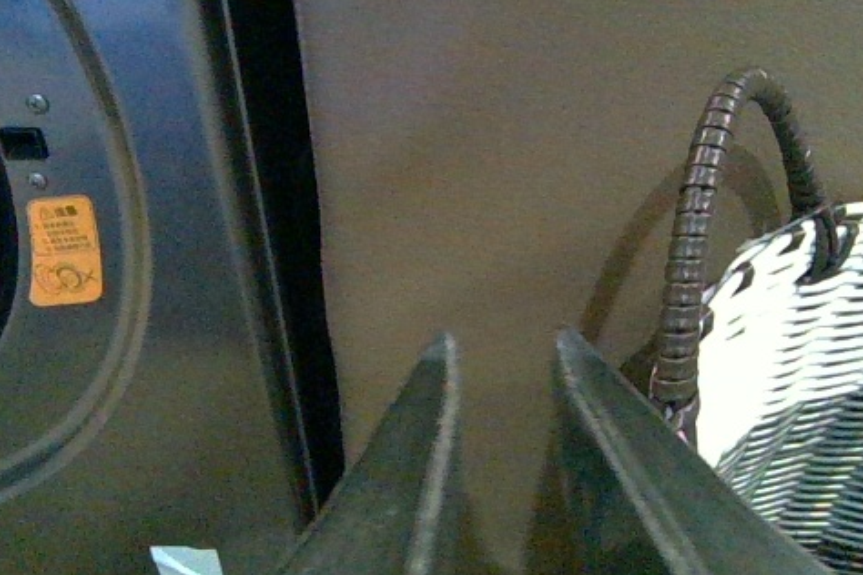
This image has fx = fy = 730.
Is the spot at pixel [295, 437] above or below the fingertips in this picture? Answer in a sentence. In the picture, the spot at pixel [295, 437] is below the fingertips.
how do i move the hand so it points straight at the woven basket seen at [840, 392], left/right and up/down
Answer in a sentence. Correction is 19.0 cm right and 19.1 cm down.
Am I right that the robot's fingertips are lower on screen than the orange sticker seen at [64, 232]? Yes.
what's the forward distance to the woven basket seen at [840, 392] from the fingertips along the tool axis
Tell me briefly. 17.3 cm more.
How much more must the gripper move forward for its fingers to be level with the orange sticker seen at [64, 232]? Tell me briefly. The orange sticker seen at [64, 232]: 19.0 cm.
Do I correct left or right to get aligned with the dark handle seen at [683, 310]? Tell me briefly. Right, that's it.
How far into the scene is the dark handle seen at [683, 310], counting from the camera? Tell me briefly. 19.4 cm.
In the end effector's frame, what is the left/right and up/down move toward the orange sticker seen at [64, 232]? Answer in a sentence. Move 17.0 cm left and 11.0 cm down.
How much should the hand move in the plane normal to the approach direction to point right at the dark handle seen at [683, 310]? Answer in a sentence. The gripper should go 6.1 cm right and 5.7 cm down.
